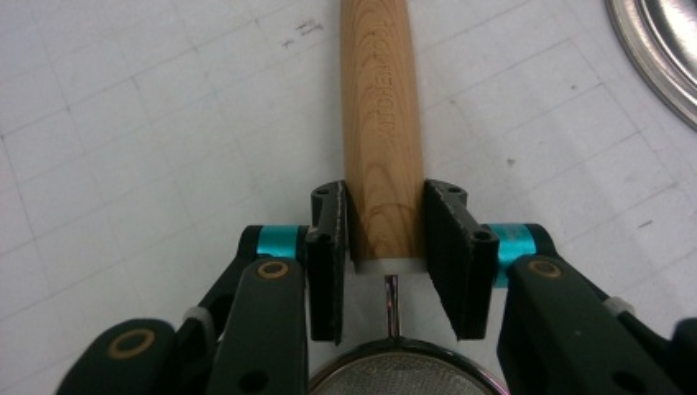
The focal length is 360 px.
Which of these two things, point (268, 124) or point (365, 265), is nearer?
point (365, 265)

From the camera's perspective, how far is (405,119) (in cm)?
9.1

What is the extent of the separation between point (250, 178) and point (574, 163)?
10.5 centimetres

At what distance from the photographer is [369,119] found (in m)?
0.09

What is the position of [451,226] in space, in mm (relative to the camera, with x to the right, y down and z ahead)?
(21, 6, 72)

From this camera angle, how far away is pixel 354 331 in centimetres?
10.5

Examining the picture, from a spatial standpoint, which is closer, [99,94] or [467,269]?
[467,269]

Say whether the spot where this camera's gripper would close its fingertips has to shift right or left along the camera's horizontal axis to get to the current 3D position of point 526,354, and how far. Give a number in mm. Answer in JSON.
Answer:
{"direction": "right", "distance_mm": 21}

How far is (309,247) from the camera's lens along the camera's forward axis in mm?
64

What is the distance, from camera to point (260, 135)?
0.12 m

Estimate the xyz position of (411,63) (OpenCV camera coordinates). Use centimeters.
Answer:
(1.8, -3.7, 9.9)

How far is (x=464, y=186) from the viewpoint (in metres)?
0.11

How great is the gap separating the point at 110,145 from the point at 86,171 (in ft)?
0.04

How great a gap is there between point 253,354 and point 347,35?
0.09 m

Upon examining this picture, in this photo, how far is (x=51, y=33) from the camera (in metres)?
0.13

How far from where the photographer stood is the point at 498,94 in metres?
0.12

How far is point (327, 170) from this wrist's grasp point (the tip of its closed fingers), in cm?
2.2

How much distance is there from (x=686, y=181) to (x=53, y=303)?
0.663 ft

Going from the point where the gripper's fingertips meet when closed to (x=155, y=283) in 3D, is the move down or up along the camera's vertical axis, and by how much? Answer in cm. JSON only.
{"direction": "down", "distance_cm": 2.0}

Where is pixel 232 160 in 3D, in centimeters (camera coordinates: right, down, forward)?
(-3.8, -1.2, 11.8)

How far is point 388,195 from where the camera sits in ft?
0.28

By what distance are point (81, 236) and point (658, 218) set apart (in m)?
0.18

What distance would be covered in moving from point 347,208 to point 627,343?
0.06 meters

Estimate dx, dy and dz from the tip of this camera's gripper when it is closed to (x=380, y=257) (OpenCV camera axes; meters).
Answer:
(-0.001, 0.007, -0.031)
